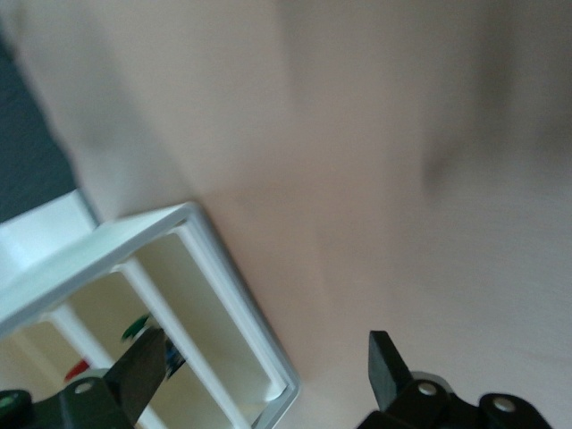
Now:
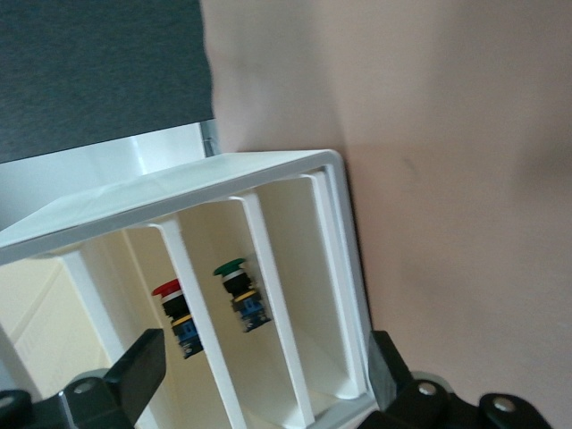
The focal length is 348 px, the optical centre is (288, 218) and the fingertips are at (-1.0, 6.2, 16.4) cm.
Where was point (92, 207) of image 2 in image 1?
out of view
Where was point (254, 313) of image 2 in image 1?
[170, 358]
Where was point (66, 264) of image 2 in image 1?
out of view
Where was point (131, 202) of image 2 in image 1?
[15, 303]
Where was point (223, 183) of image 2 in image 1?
[103, 258]
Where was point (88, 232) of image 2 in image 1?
out of view
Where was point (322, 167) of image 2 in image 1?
[185, 218]
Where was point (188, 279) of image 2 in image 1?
[95, 353]
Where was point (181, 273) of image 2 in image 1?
[87, 350]
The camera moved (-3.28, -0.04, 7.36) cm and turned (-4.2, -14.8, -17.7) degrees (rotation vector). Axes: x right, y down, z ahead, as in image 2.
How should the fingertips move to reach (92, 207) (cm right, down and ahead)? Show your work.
In image 1: out of view, so can't triangulate
Depth ≈ 29.5 cm
Right of the camera ≈ -16.8 cm
Down from the camera ≈ -0.9 cm
Offset = (right, down, depth) − fingertips = (-16.8, -0.9, 29.5) − (-1.0, 6.2, 16.4) = (-15.8, -7.1, 13.1) cm
Would closing now pinch that exact spot? no
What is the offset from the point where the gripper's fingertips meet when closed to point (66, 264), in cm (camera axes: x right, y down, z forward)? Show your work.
In image 1: out of view, so can't triangulate
Depth ≈ 23.2 cm
Right of the camera ≈ -15.0 cm
Down from the camera ≈ 3.2 cm
Offset = (right, down, depth) − fingertips = (-15.0, 3.2, 23.2) − (-1.0, 6.2, 16.4) = (-14.0, -3.0, 6.8) cm
Would closing now pinch that exact spot? no
